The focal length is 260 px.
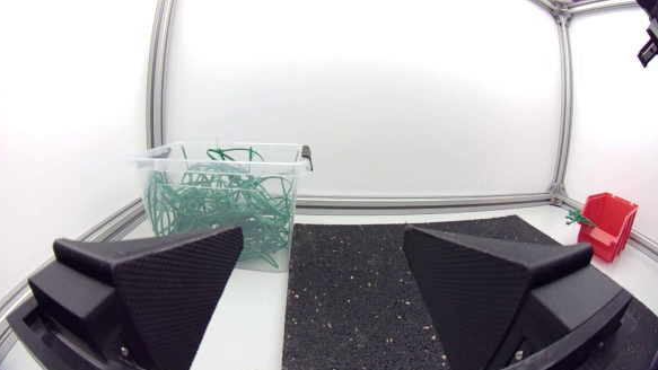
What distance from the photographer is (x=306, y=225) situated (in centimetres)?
52.0

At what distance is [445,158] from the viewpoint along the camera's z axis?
25.79 inches

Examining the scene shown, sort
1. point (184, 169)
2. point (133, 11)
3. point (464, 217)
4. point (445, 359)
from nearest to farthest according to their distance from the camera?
1. point (445, 359)
2. point (184, 169)
3. point (133, 11)
4. point (464, 217)

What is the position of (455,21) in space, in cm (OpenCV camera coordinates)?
(36.0, -44.6, 54.4)

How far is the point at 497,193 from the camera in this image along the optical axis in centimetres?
70.7

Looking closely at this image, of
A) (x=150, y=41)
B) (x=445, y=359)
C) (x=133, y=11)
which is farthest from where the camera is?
(x=150, y=41)

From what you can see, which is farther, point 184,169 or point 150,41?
point 150,41

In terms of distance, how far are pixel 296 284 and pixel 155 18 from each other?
66.6 centimetres

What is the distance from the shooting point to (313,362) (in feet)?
0.685

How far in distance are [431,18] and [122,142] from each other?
82.0 cm

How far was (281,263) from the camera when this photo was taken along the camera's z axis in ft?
1.215

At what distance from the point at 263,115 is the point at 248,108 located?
1.58 inches

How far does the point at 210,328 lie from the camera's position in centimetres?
24.1

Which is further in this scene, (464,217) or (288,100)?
(464,217)

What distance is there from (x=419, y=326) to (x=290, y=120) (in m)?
0.506

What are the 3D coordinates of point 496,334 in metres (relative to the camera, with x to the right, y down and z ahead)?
(0.041, 0.038, 0.045)

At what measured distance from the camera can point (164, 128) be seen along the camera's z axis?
0.546m

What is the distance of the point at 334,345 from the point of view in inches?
9.18

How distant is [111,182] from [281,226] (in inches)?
15.29

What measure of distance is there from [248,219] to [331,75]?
1.315 ft

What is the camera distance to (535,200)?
0.693 meters

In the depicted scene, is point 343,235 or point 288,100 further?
point 288,100

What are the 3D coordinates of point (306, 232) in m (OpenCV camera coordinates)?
(-0.043, 0.093, 0.485)
